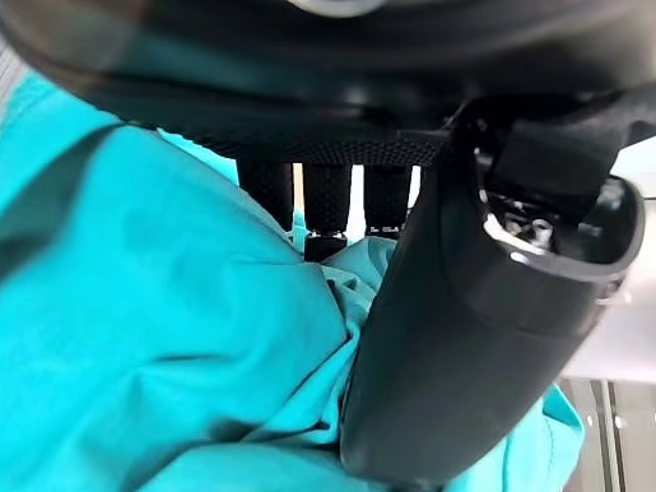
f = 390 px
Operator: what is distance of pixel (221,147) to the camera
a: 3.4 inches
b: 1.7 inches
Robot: a
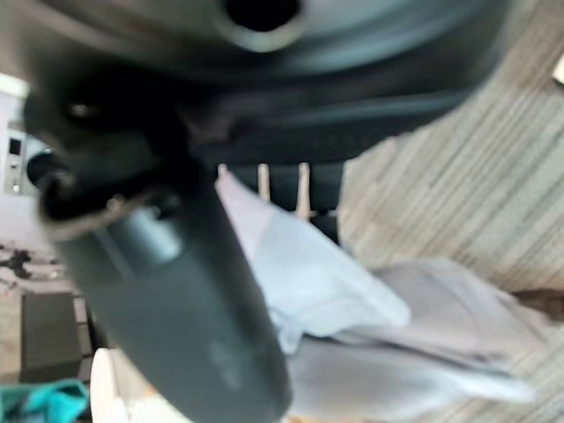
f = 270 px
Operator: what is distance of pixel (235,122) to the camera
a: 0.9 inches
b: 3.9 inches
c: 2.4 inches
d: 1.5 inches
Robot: c
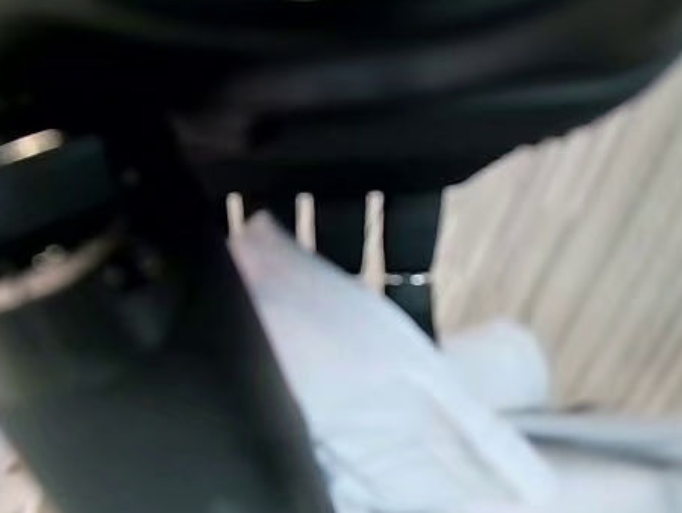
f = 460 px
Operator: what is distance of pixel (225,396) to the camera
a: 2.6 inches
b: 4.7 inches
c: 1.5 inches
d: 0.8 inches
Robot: a
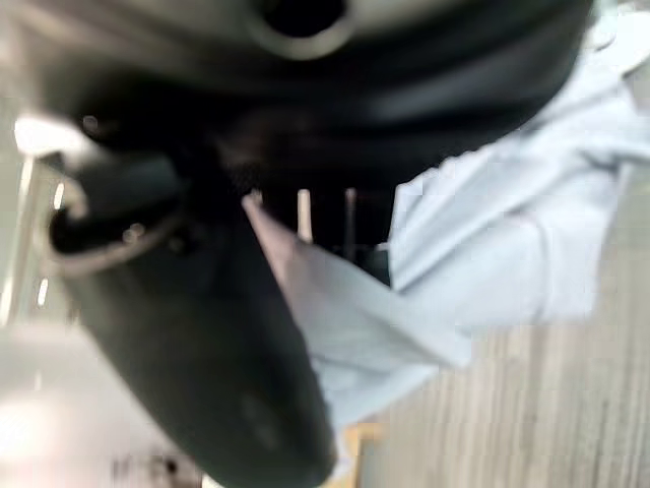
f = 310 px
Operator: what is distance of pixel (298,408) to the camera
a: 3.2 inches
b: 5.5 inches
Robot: a
